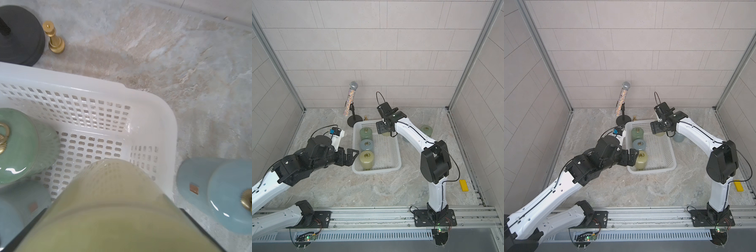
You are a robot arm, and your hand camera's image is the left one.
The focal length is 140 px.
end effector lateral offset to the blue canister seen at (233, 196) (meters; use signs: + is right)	+0.14
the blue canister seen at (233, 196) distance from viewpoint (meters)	0.16
